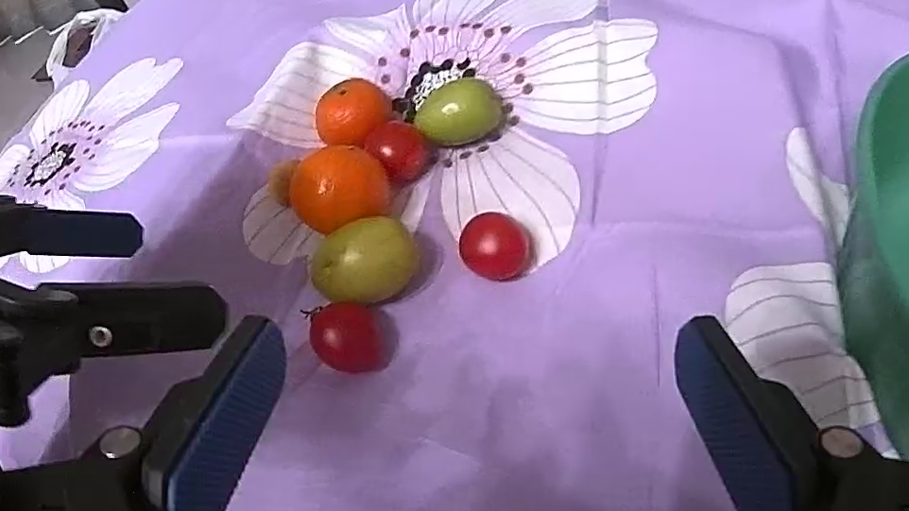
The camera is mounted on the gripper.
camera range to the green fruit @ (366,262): 0.228 m.
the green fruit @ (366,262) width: 0.046 m.
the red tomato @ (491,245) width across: 0.029 m.
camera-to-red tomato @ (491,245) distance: 0.236 m.
